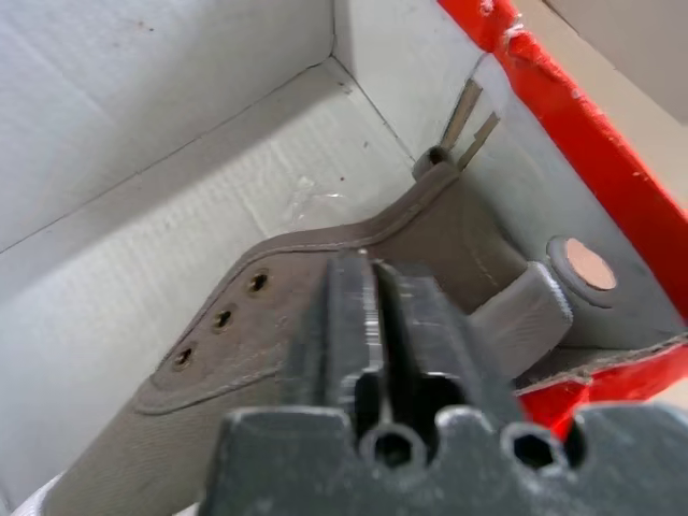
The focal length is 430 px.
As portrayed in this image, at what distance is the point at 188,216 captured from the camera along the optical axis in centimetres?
19.0

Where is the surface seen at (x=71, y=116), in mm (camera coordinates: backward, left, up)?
(-150, 96, 51)

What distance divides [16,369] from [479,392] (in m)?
0.194

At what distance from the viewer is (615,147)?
3.00 inches

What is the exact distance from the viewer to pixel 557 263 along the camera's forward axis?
10.1cm

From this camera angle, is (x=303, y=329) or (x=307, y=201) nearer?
(x=303, y=329)

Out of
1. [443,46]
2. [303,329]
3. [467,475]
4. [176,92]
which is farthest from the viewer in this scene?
[176,92]

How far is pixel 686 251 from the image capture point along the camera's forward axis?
73 mm

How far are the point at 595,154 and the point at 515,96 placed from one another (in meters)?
0.022

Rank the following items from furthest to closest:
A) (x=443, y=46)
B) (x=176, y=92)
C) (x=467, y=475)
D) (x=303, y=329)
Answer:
(x=176, y=92), (x=443, y=46), (x=303, y=329), (x=467, y=475)

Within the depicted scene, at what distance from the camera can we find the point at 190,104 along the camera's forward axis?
0.182 m

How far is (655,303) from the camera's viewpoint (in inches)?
3.26

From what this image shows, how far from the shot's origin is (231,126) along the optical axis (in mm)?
200

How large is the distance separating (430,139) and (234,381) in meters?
0.103

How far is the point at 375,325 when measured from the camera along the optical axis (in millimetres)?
70

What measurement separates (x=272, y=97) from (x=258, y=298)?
0.124 metres

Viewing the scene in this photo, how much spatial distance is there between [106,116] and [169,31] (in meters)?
0.042

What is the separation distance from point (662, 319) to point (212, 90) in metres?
0.176

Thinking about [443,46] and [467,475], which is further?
[443,46]

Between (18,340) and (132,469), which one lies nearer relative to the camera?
(132,469)

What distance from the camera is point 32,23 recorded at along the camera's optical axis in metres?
0.116

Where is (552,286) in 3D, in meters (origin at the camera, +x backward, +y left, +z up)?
(-0.097, -0.049, -0.007)

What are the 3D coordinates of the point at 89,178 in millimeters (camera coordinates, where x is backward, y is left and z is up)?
(-185, 109, 35)
